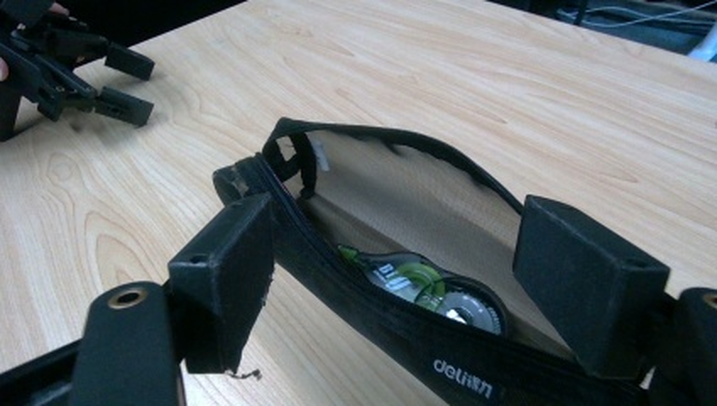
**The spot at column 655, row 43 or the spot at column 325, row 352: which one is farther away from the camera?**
the spot at column 655, row 43

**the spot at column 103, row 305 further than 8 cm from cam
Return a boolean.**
false

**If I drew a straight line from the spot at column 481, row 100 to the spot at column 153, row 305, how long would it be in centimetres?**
31.1 cm

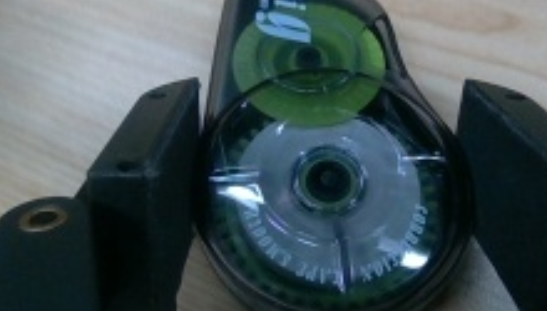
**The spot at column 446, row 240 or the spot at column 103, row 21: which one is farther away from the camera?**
the spot at column 103, row 21

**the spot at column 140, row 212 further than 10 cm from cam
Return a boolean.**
false

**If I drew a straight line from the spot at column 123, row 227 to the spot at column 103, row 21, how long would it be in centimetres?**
7.7 cm

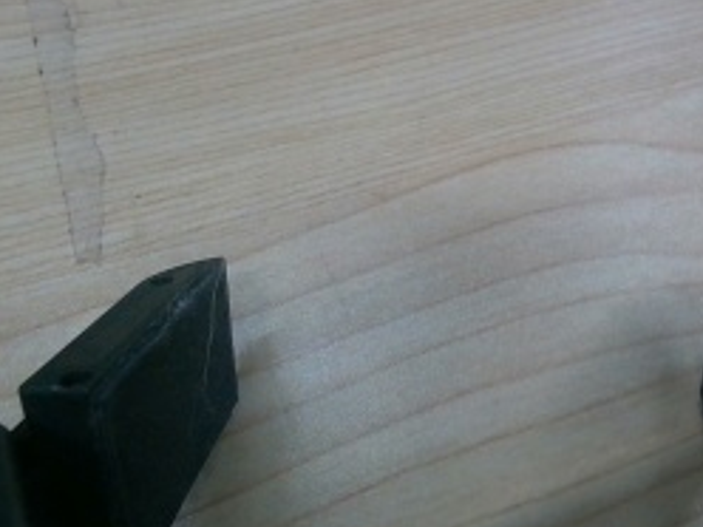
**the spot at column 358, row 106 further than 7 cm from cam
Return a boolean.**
true

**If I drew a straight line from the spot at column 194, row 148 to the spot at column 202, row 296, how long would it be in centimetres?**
5.6 cm

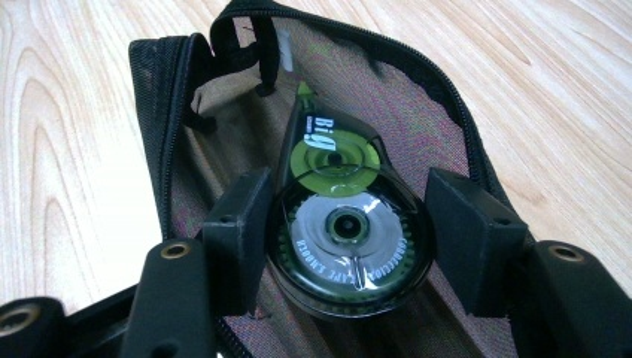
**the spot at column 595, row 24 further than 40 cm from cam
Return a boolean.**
false

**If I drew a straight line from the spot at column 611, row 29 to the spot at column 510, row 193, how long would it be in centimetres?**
15.3 cm

